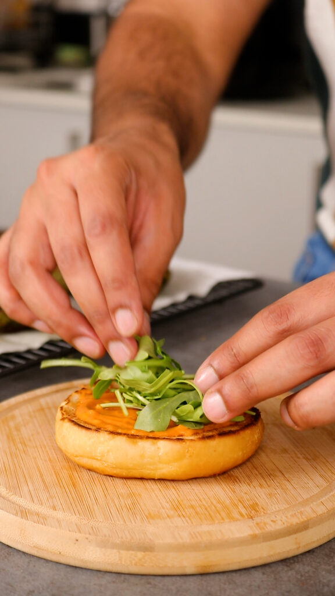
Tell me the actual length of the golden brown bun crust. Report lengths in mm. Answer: 100 mm
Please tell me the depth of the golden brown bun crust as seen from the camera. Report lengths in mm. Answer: 580 mm
